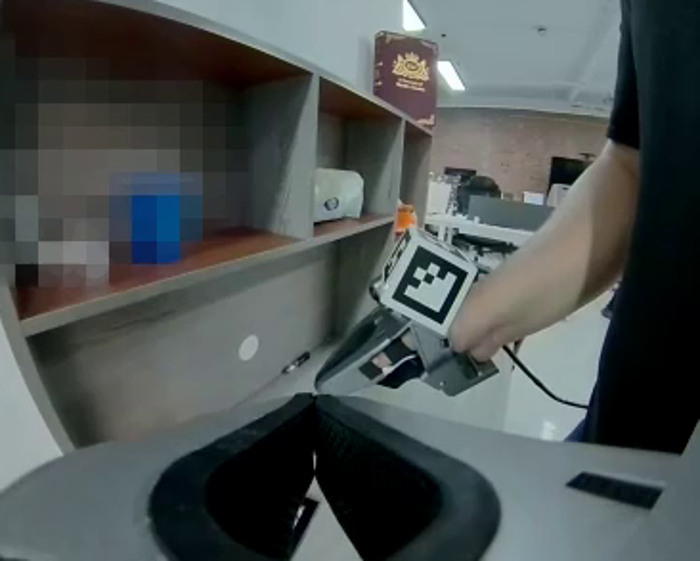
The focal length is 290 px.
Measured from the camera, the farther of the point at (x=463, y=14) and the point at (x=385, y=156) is the point at (x=463, y=14).
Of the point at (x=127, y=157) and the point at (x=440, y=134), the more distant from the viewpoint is the point at (x=440, y=134).
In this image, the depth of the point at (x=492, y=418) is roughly fifty-five centimetres.
